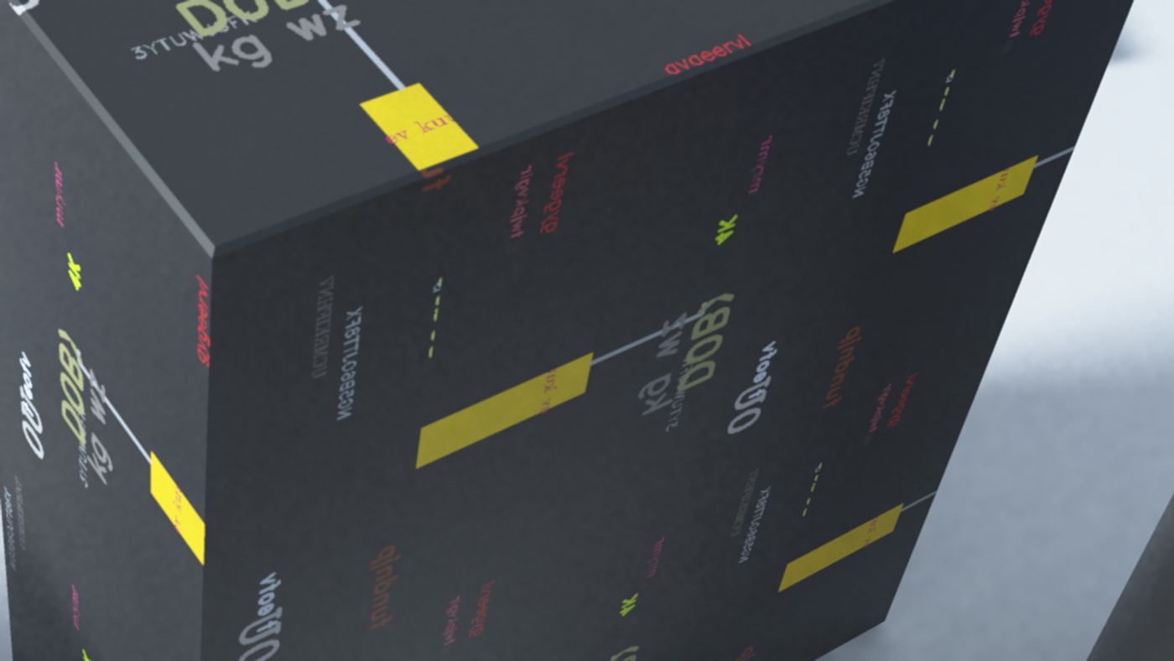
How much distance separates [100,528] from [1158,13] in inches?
15.49

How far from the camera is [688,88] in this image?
0.947 feet

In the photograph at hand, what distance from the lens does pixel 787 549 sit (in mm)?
409

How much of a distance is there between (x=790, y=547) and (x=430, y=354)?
133mm

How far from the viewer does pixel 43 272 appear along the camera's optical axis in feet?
1.00

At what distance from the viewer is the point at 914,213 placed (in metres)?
0.35

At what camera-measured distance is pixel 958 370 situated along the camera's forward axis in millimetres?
401

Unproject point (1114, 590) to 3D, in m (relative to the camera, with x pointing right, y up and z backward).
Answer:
(0.113, -0.055, -0.480)

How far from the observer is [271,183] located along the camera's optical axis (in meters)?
0.26

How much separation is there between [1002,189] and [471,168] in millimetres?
122

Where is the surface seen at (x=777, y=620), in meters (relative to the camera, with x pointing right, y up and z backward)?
(0.036, -0.055, -0.428)

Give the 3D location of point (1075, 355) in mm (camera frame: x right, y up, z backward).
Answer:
(115, -6, -527)

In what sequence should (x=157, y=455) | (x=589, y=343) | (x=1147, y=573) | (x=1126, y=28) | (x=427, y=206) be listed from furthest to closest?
(x=1126, y=28) > (x=1147, y=573) > (x=589, y=343) > (x=157, y=455) > (x=427, y=206)

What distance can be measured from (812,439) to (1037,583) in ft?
0.38

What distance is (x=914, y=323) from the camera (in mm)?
377

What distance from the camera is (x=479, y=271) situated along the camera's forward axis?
28.8cm

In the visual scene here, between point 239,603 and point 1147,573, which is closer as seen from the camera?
point 239,603

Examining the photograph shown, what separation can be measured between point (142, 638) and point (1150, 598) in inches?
6.65

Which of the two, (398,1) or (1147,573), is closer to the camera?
(398,1)

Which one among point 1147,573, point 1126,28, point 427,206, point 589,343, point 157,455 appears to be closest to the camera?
point 427,206

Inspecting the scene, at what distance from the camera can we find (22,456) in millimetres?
348

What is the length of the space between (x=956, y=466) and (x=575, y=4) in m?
0.23
